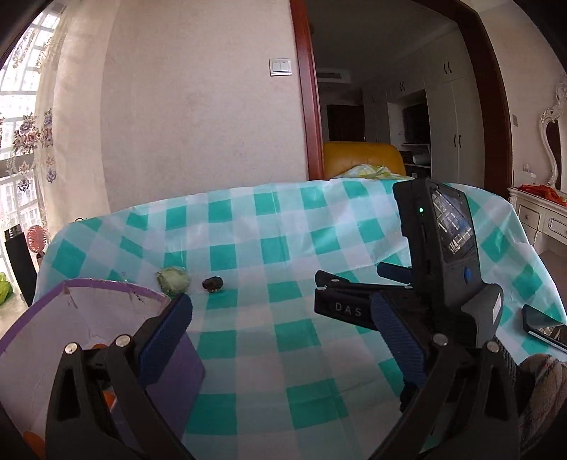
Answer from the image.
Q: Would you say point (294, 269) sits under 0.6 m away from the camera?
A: yes
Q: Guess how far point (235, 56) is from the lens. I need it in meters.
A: 0.687 m
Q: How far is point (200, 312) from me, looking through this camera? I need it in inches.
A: 13.4 in
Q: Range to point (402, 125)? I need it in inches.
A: 108.7 in
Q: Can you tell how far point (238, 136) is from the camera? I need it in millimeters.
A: 811 mm
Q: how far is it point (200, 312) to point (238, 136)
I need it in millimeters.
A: 707 mm
